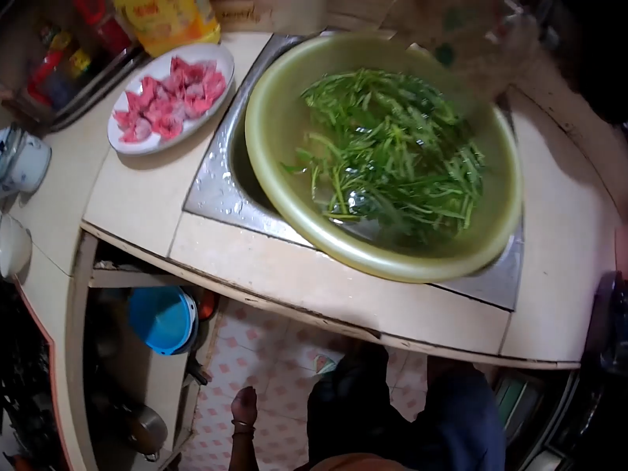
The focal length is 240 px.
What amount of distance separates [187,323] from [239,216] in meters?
0.643

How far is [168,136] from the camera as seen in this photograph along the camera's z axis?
8.87 inches

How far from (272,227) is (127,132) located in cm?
23.5

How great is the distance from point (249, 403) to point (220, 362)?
2.062 feet

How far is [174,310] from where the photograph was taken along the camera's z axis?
758 mm

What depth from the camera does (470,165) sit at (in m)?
0.296

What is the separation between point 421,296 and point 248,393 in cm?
50.4

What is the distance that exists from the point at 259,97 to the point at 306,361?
41.71 inches

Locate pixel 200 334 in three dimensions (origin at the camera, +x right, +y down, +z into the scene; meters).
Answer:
(-0.529, 0.474, 0.985)

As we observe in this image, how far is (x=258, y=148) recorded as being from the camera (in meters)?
0.241

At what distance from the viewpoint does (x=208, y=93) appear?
22.6 cm

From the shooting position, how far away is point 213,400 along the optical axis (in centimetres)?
94.3

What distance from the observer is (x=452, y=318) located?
0.214 meters

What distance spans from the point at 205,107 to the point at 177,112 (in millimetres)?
41

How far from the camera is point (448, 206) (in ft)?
0.937

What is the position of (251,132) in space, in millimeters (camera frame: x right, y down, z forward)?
(-66, -115, 244)

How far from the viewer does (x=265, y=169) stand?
0.239 meters

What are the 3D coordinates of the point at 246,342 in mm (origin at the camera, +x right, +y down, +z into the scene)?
(-302, 495, 1003)
